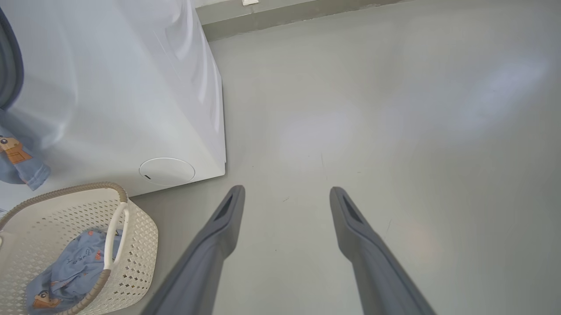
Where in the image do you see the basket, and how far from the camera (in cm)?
(140, 227), 38.3 cm

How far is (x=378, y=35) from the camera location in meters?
0.78

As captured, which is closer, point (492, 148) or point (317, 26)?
point (492, 148)

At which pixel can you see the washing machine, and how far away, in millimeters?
(132, 87), 291 millimeters

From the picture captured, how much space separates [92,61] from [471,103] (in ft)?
2.56

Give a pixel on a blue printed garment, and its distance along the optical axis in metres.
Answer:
[74,262], 0.406 metres

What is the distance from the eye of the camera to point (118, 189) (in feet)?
1.20

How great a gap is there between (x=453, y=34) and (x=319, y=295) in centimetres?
93.3

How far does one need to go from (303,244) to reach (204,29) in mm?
880

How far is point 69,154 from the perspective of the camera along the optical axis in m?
0.36

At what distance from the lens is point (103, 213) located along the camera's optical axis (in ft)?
1.46

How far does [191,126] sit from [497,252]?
0.57 metres

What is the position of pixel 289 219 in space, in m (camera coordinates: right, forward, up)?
(0.021, 0.439, -0.130)

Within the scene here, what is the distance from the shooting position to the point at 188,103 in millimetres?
364

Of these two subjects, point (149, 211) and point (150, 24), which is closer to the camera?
point (150, 24)

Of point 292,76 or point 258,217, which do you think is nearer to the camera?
point 258,217

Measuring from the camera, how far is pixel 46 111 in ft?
1.01

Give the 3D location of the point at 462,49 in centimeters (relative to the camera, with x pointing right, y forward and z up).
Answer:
(59.5, 67.1, 34.8)

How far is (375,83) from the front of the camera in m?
0.63

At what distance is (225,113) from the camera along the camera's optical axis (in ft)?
2.11
